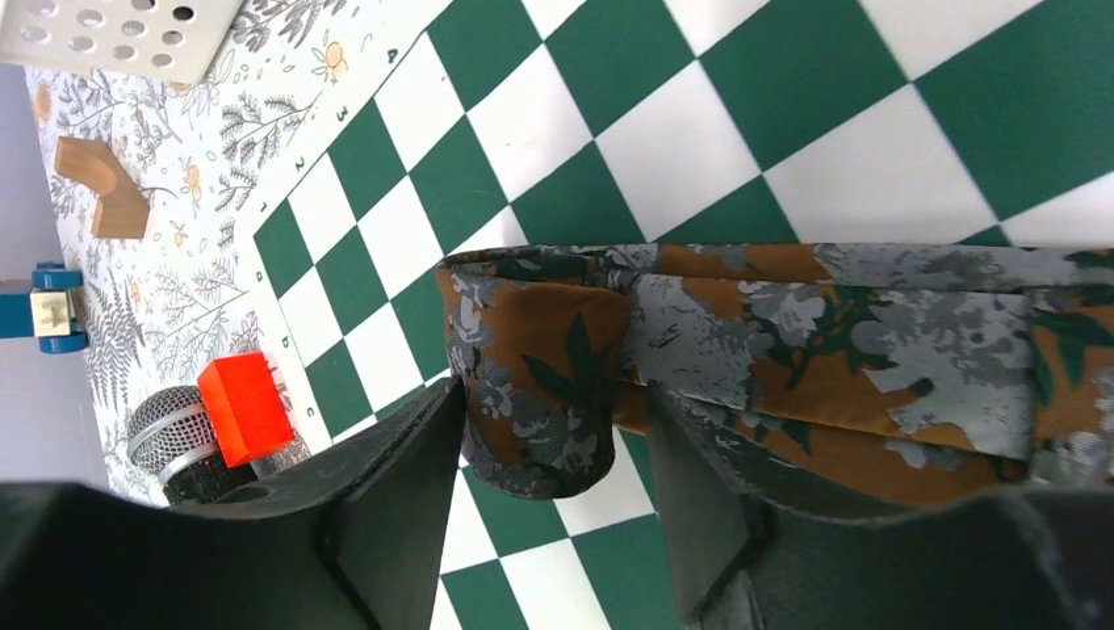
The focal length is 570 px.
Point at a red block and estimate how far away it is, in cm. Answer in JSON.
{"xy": [242, 399], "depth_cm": 27.7}
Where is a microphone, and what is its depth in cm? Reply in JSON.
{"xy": [172, 436], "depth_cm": 27.5}
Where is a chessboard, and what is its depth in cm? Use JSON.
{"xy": [558, 121], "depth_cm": 17.9}
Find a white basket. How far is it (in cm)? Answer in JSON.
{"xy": [149, 38], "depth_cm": 25.7}
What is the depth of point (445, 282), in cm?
14.4
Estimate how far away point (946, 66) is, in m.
0.12
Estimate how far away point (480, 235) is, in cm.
20.2
